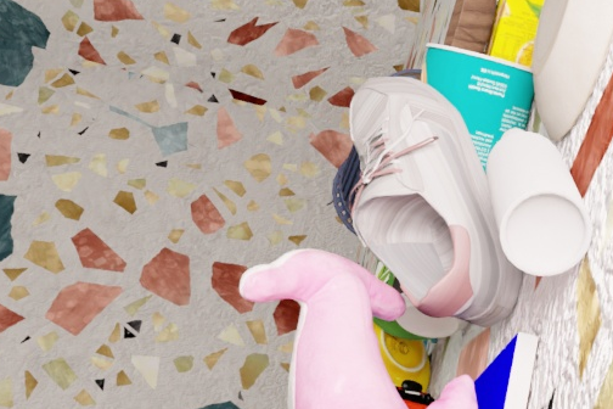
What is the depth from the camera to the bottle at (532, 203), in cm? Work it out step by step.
Edge pixels: (522, 129), (552, 276)
Physical size across the line of sight ≈ 9.6 cm
Apparent size = sqrt((552 - 522)^2 + (276 - 129)^2) = 150 px
Focal length ≈ 1120 px
Distance = focal length * physical size / apparent size = 1120 * 9.6 / 150 = 71.7 cm
